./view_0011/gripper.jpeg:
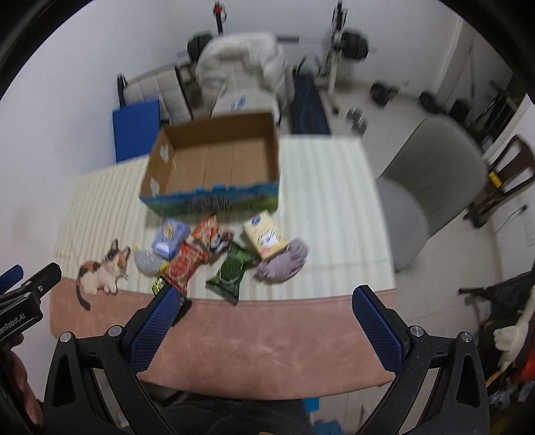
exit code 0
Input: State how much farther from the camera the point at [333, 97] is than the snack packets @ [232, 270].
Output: 127.8 centimeters
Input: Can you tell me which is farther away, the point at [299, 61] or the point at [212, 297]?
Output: the point at [299, 61]
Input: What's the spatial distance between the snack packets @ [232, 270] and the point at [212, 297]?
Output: 9.1 centimeters
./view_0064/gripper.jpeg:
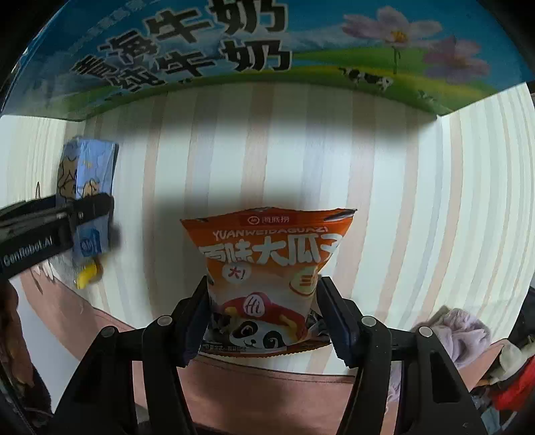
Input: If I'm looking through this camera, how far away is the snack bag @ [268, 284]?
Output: 7.9 centimeters
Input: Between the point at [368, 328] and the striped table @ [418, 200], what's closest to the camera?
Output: the point at [368, 328]
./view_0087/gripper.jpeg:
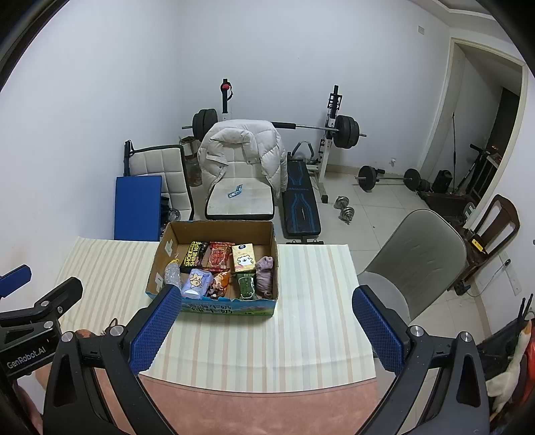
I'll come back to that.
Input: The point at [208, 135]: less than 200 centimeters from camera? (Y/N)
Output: Y
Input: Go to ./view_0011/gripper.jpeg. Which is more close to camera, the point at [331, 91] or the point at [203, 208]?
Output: the point at [203, 208]
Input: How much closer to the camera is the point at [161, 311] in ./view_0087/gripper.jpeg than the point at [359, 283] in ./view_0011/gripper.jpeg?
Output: 35.2 centimeters
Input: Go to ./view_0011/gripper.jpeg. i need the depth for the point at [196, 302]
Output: 44.4 centimeters
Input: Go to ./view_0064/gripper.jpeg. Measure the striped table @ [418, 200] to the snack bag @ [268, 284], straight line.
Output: 9.9 centimeters
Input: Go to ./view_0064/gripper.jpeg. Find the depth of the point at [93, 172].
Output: 11.0 centimeters
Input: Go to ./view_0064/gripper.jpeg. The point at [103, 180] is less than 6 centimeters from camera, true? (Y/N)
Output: N
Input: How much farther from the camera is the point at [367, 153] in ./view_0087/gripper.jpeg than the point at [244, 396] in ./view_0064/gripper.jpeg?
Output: 205.0 centimeters
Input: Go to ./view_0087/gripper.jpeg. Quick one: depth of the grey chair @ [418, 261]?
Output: 75.4 centimeters
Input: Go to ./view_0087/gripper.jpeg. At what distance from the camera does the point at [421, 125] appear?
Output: 180.2 centimeters
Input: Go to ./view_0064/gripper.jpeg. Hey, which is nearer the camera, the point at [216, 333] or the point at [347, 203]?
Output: the point at [216, 333]
